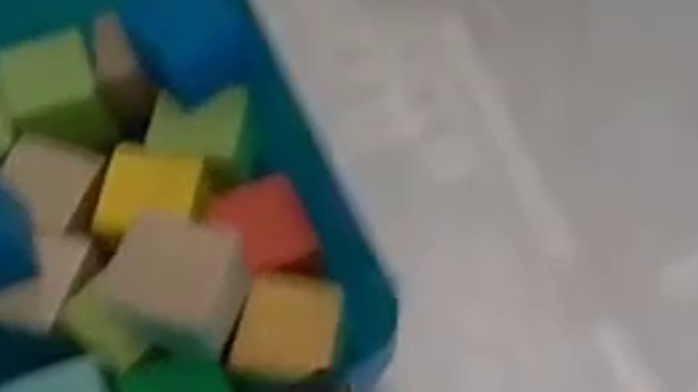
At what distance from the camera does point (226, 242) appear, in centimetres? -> About 25.7 centimetres from the camera.
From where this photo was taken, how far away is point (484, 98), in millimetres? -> Estimated at 350 millimetres.
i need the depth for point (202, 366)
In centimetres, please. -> Close to 27.0 centimetres.
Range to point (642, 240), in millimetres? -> Approximately 314 millimetres.
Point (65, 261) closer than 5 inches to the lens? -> no
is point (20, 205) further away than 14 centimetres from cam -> yes
